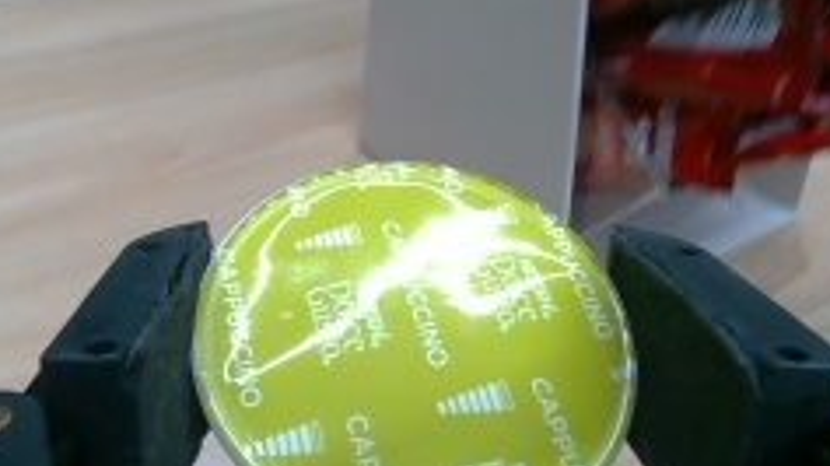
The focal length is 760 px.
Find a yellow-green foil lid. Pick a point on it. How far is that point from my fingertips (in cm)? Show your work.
Where the fingertips would meet: pixel (401, 282), depth: about 11.2 cm
Yellow-green foil lid: pixel (411, 341), depth: about 8.0 cm
Ahead = object depth - fingertip depth = 8.0 - 11.2 = -3.2 cm
Right of the fingertips: about -0.2 cm
Down from the fingertips: about 0.4 cm
Total distance = sqrt(ahead^2 + right^2 + down^2) = sqrt((-3.2)^2 + (-0.2)^2 + 0.4^2) = 3.2 cm
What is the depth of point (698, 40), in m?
0.185
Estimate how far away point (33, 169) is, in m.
0.310
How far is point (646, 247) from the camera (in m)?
0.092
